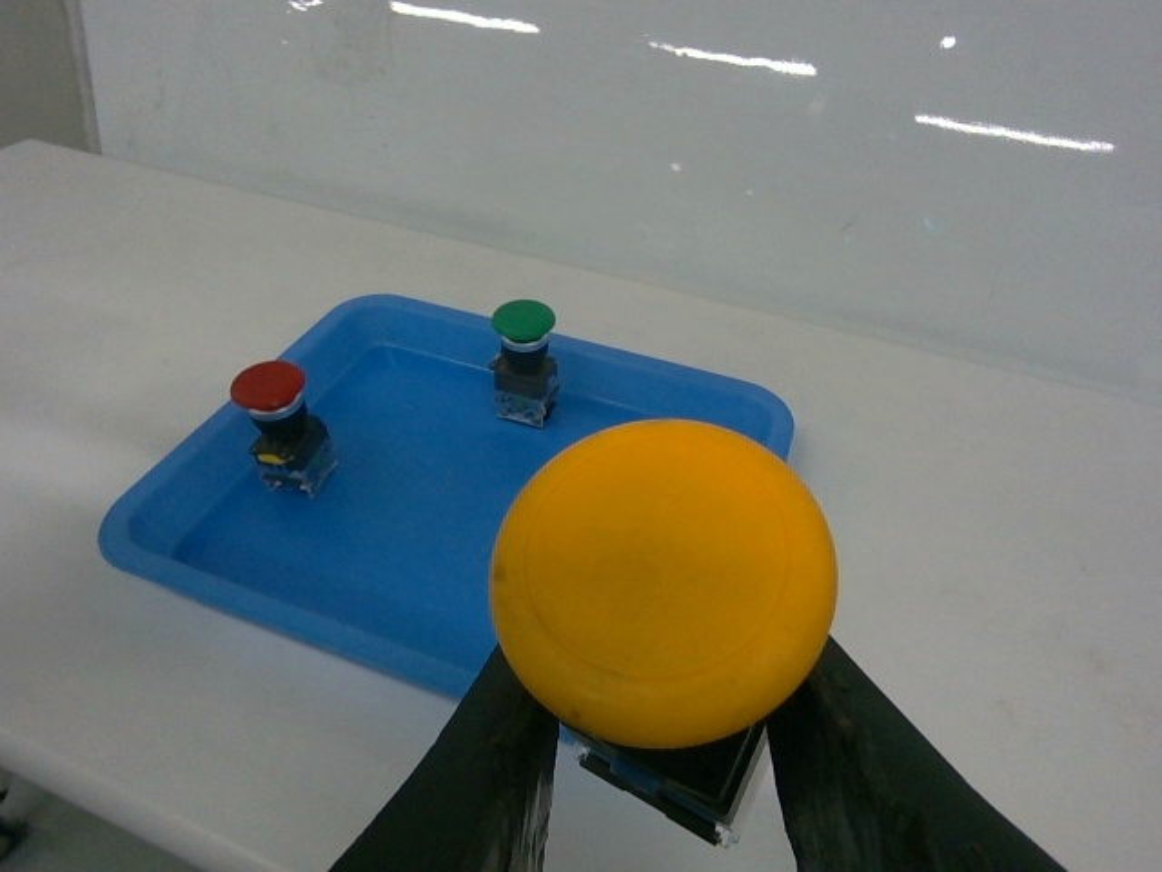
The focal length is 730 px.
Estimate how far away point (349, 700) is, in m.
0.326
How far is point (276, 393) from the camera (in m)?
0.370
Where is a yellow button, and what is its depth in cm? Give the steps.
Location: (663, 580)
Edge pixels: (491, 584), (837, 584)
Apparent size = 837 − 491 = 346 px
Real size ≈ 3.5 cm
Depth = focal length × real size ÷ apparent size = 730 × 3.5 ÷ 346 = 7.4 cm
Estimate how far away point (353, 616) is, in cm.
35.8
